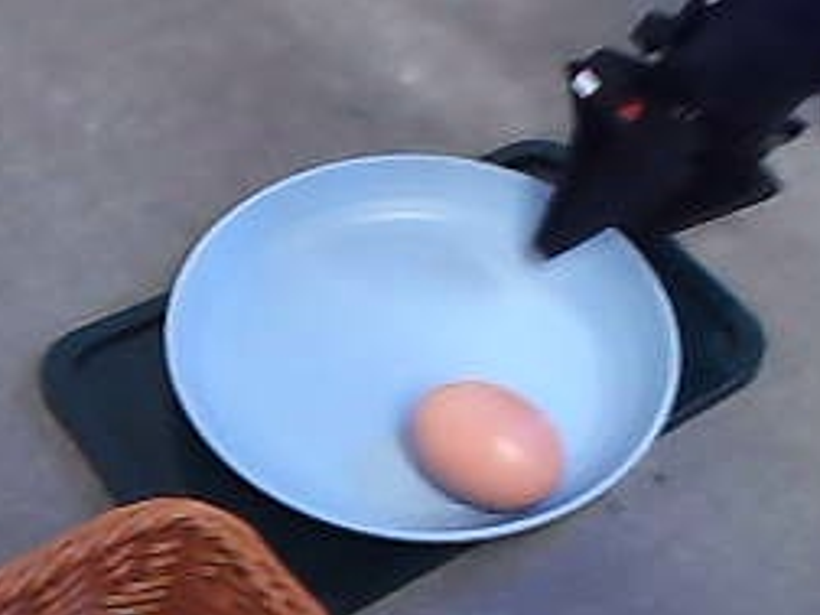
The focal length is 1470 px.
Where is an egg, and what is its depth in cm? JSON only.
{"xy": [486, 444], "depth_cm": 55.2}
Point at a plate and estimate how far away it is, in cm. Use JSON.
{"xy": [369, 281], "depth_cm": 64.5}
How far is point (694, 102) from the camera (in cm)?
57.9
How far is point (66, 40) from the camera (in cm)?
74.4
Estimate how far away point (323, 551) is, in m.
0.550
